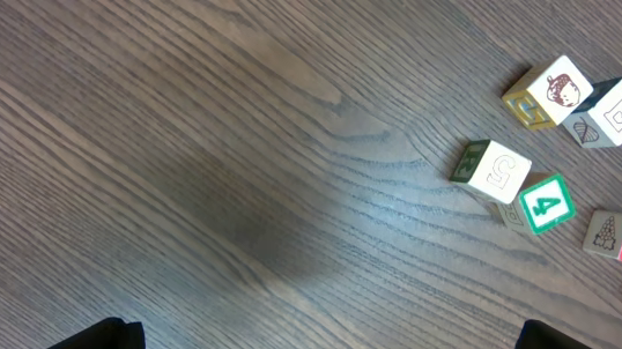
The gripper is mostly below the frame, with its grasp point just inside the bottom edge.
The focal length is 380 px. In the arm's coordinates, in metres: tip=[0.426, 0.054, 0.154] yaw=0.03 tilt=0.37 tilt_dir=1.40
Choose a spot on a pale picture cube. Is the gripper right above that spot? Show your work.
Pale picture cube: pixel (609, 116)
Spot straight below the gripper: (294, 237)
Gap right in the image ≈ 0.189 m
Gap up in the image ≈ 0.079 m
Image right, in the arm's axes = (cos(yaw), sin(yaw)) = (cos(0.03), sin(0.03)) = (1.000, 0.030)
Image up, in the arm's axes = (-sin(yaw), cos(yaw)) = (-0.030, 1.000)
Move = gap right × image right + gap up × image up = 0.189 × (1.000, 0.030) + 0.079 × (-0.030, 1.000) = (0.187, 0.085) m
Target = tip + move = (0.426, 0.054) + (0.187, 0.085) = (0.613, 0.139) m
Distance to move = √(0.187² + 0.085²) = 0.205 m
Lined up (within 0.02 m)? 0.205 ≥ 0.02, so no
